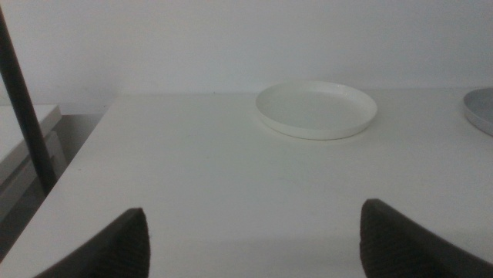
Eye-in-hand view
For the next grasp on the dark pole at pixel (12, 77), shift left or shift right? left
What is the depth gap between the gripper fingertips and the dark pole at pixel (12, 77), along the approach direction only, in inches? 11 inches
